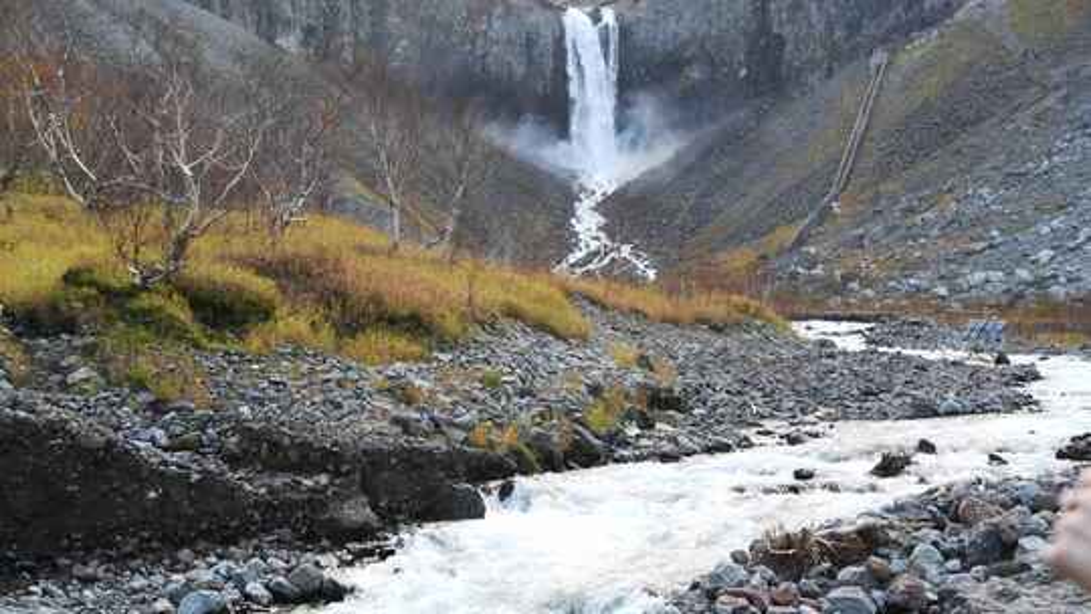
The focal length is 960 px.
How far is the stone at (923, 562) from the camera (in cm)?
799.2
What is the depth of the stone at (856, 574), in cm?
785.0
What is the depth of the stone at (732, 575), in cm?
831.2
